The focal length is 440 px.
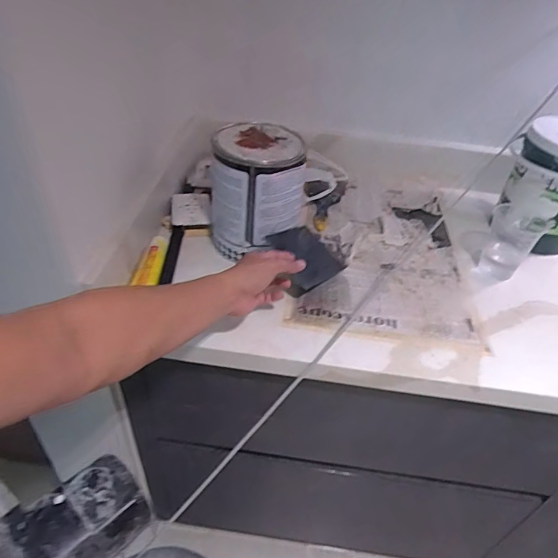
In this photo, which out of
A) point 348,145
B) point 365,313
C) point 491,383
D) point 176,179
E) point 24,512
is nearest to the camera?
point 24,512

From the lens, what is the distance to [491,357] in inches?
27.28

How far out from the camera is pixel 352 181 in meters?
1.089

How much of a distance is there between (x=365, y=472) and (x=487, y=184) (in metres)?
0.703

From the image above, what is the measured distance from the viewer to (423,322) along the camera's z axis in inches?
28.98

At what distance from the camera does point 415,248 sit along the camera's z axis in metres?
0.885

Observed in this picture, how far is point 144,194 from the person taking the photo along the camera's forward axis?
820mm

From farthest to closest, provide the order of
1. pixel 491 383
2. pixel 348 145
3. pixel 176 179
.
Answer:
pixel 348 145, pixel 176 179, pixel 491 383

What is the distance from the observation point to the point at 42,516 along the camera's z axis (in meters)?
0.538

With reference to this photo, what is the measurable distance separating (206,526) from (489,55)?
55.13 inches

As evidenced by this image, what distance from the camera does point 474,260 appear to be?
89.2cm

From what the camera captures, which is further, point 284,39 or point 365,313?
point 284,39

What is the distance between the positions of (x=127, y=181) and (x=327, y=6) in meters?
0.571

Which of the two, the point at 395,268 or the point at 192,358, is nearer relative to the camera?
the point at 192,358

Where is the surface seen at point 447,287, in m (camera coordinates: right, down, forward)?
(0.307, 0.016, 0.806)

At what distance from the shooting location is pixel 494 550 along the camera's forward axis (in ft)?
3.572

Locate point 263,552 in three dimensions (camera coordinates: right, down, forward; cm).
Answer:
(-4.2, 75.8, 122.8)

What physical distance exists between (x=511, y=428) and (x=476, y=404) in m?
0.097

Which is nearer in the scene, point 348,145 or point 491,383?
point 491,383

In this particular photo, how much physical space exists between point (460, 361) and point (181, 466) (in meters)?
0.613

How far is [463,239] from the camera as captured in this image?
947mm

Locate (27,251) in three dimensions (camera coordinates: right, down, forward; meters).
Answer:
(-0.483, -0.053, 0.852)

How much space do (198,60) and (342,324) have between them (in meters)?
0.727
